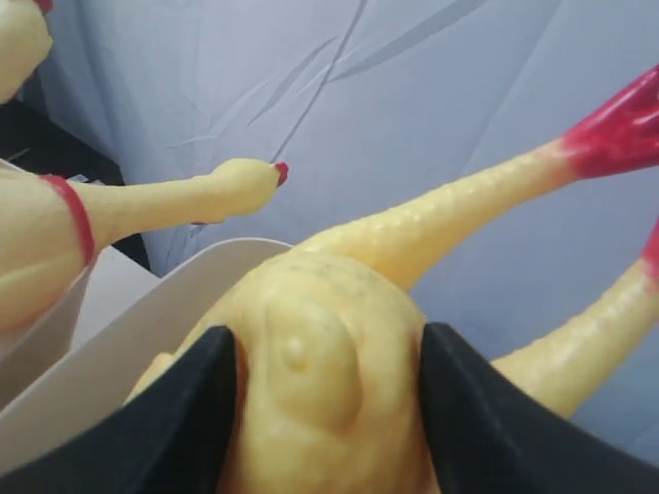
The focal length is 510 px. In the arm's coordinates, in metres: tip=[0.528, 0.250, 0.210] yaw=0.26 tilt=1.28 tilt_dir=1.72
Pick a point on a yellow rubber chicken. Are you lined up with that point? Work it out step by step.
Yellow rubber chicken: pixel (323, 319)
Spot straight below the gripper: (325, 360)
Error right in the image: about -0.010 m
Error up in the image: about -0.012 m, after correcting for the viewing angle (in raw pixels, the point is above the landing spot)
Image right, in the arm's axes = (cos(yaw), sin(yaw)) = (cos(0.26), sin(0.26)) = (0.966, 0.257)
Image up, in the arm's axes = (-sin(yaw), cos(yaw)) = (-0.257, 0.966)
Move = error right * image right + error up * image up = -0.010 * (0.966, 0.257) + (-0.012) * (-0.257, 0.966) = (-0.007, -0.014) m
Target = tip + move = (0.528, 0.250) + (-0.007, -0.014) = (0.521, 0.236) m
Length of the move = sqrt((-0.007)^2 + (-0.014)^2) = 0.016 m
Lined up (within 0.02 m)? 0.016 < 0.02, so yes
